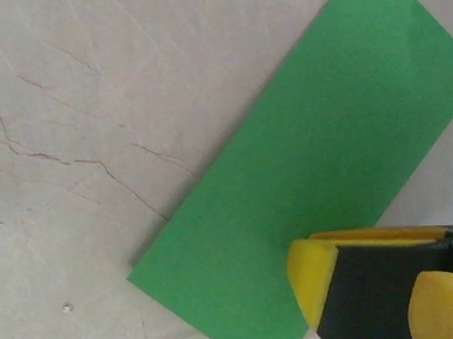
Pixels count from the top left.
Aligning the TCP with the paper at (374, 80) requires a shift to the right.
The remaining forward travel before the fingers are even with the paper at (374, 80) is 16 cm.
